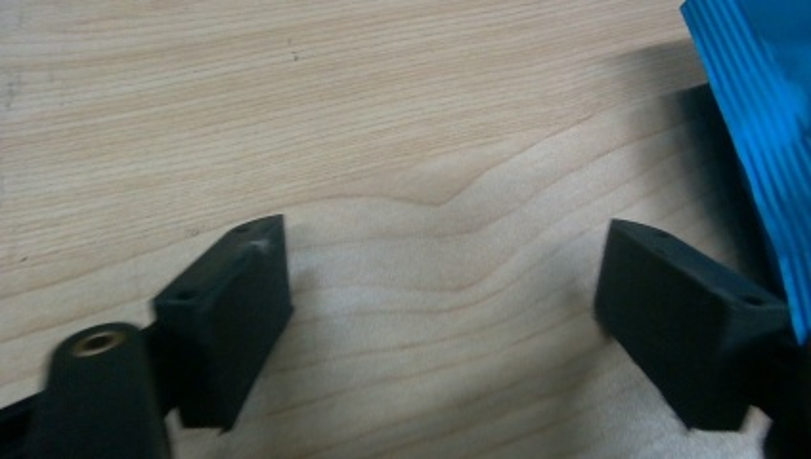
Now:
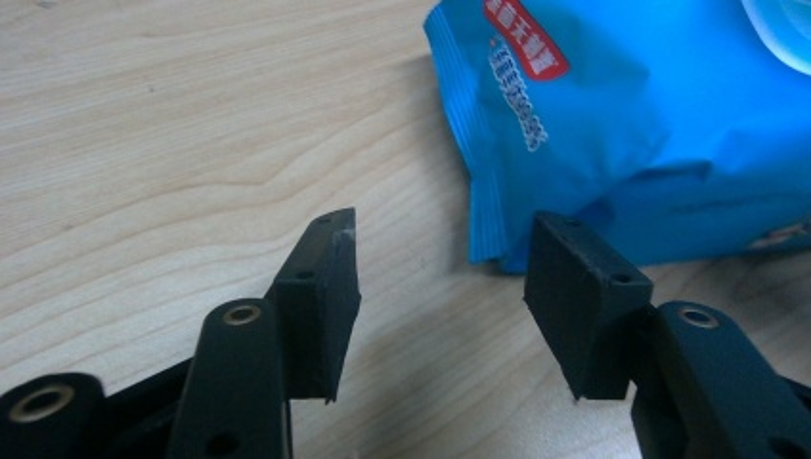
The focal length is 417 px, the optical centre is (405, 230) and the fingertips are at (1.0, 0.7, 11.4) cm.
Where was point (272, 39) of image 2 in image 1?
[443, 6]
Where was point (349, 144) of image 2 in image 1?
[552, 162]
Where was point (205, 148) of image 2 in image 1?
[363, 144]
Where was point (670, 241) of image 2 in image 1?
out of view
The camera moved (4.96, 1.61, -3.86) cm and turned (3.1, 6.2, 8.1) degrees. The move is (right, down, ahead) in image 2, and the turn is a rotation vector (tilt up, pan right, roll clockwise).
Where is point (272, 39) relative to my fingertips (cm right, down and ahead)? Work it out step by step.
Match in image 1: (443, 6)
Lens distortion: small
With the camera's turn undone = (443, 6) rotated by (-3.1, -6.2, -8.1) degrees = (368, 34)
Parallax in x = 368 − 272 = 96 px
Pixels from centre = 368 − 405 = -37 px
Depth = (focal length × move right − pixels from centre × move ahead) / parallax = (417 × 4.96 − (-37) × (-3.86)) / 96 = (2068.32 − 142.82) / 96 = 1925.5 / 96 = 20.1 cm
Right of the camera = (x − centre x) × depth / focal length = (272 − 405) × 20.1 / 417 = -6.4 cm
Down from the camera = (y − centre y) × depth / focal length = (39 − 230) × 20.1 / 417 = -9.2 cm
Offset = (right, down, depth) − fingertips = (-6.4, -9.2, 20.1) − (1.0, 0.7, 11.4) = (-7.4, -9.9, 8.7) cm
Between the fingers? no
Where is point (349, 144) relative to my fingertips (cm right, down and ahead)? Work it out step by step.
Match in image 1: (552, 162)
Lens distortion: small
With the camera's turn undone = (552, 162) rotated by (-3.1, -6.2, -8.1) degrees = (493, 171)
Parallax in x = 493 − 349 = 144 px
Pixels from centre = 493 − 405 = 88 px
Depth = (focal length × move right − pixels from centre × move ahead) / parallax = (417 × 4.96 − 88 × (-3.86)) / 144 = (2068.32 − (-339.68)) / 144 = 2408 / 144 = 16.7 cm
Right of the camera = (x − centre x) × depth / focal length = (349 − 405) × 16.7 / 417 = -2.2 cm
Down from the camera = (y − centre y) × depth / focal length = (144 − 230) × 16.7 / 417 = -3.4 cm
Offset = (right, down, depth) − fingertips = (-2.2, -3.4, 16.7) − (1.0, 0.7, 11.4) = (-3.2, -4.1, 5.3) cm
Between the fingers? no
